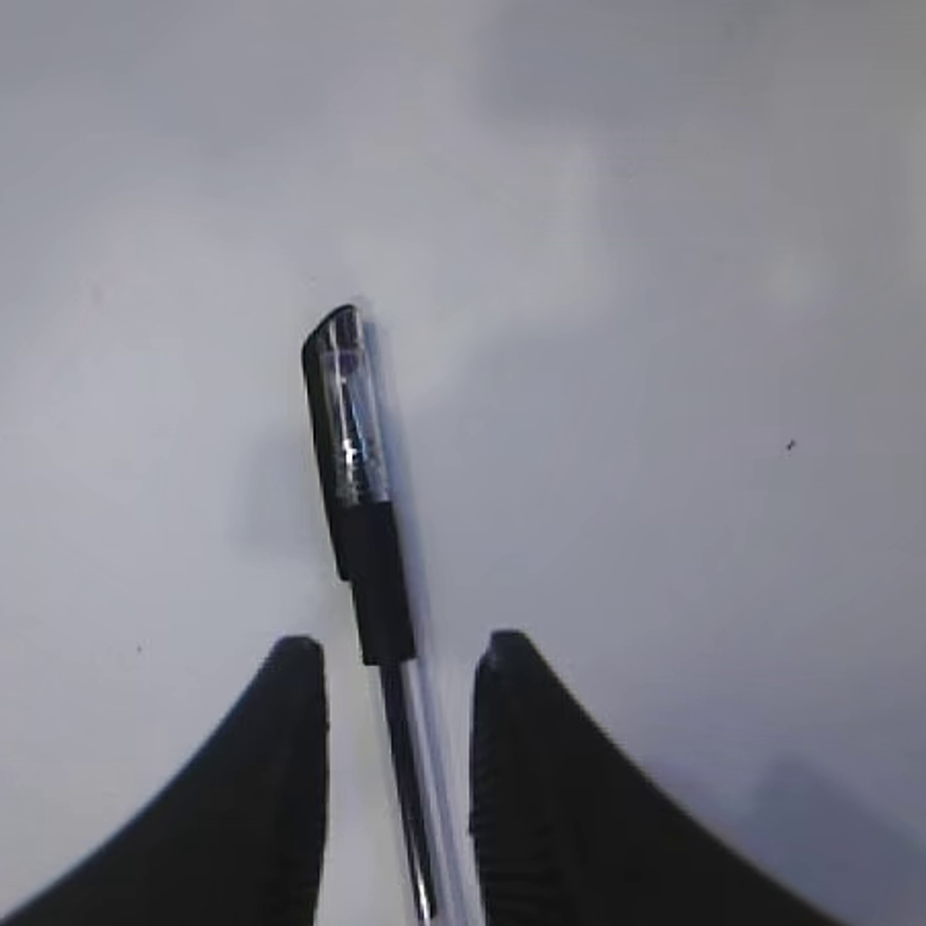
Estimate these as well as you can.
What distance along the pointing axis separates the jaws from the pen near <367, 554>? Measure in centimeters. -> Approximately 6.5 centimeters.
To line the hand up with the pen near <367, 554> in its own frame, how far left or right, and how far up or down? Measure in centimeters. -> 0.3 centimeters left, then 2.3 centimeters down.
